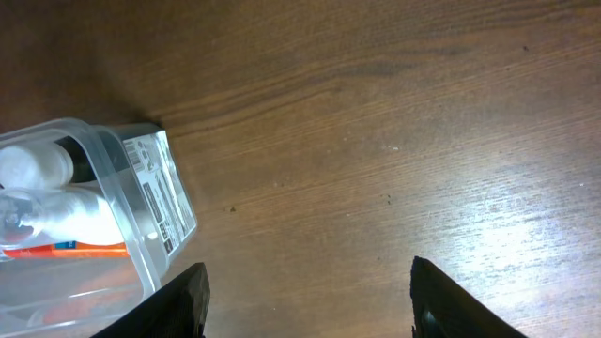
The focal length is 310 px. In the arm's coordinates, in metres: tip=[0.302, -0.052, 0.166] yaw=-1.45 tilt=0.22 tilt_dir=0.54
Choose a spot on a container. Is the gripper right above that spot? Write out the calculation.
Container: at (66, 296)
Going straight down, the gripper lands at: (317, 162)
Error right in the picture ≈ -0.272 m
Error up in the picture ≈ -0.158 m
Picture right, in the arm's axes = (cos(yaw), sin(yaw)) = (cos(-1.45), sin(-1.45)) = (0.121, -0.993)
Picture up, in the arm's axes = (-sin(yaw), cos(yaw)) = (0.993, 0.121)
Move = error right * picture right + error up * picture up = -0.272 * (0.121, -0.993) + (-0.158) * (0.993, 0.121) = (-0.190, 0.251) m
Target = tip + move = (0.302, -0.052) + (-0.190, 0.251) = (0.112, 0.199) m
Length of the move = sqrt((-0.190)^2 + 0.251^2) = 0.315 m
Lined up (within 0.02 m)? 0.315 >= 0.02, so no
